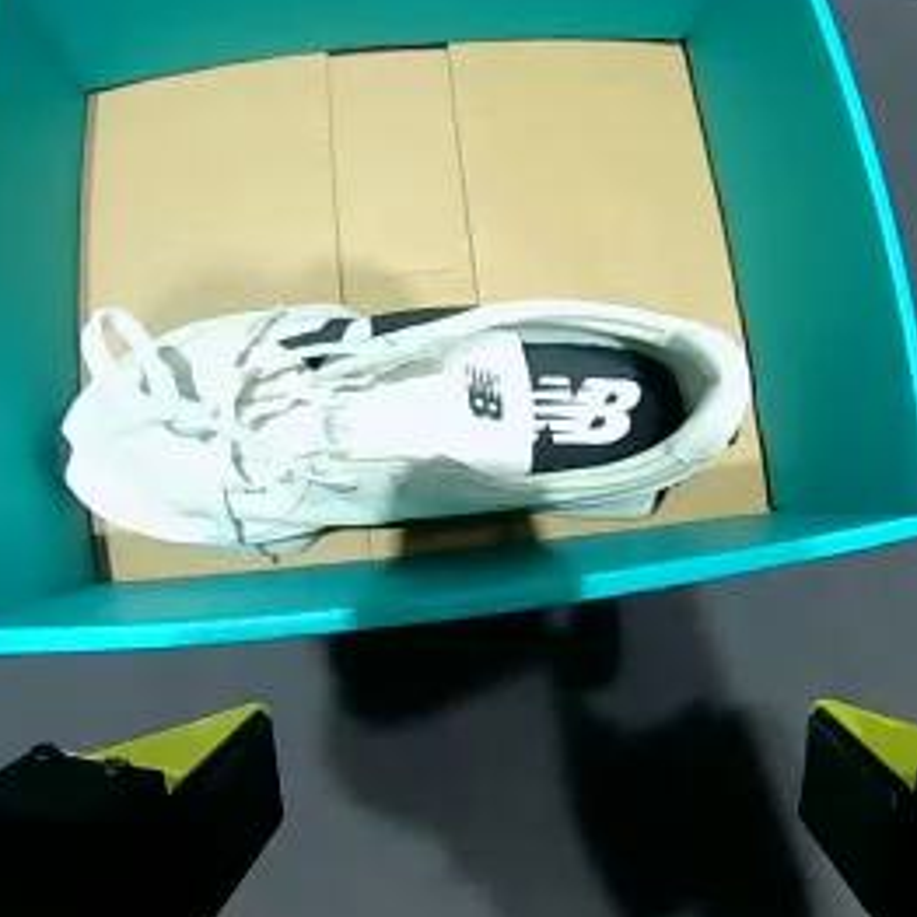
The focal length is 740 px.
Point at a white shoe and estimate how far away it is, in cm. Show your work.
Position in the image: (404, 421)
Edges: (406, 325), (409, 524)
Apparent span = sqrt((409 - 406)^2 + (524 - 325)^2) = 199 px
True span ≈ 7.4 cm
Depth = focal length * true span / apparent span = 740 * 7.4 / 199 = 27.5 cm
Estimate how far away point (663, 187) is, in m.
0.39
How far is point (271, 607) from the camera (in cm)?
22.8
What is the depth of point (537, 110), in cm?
37.8
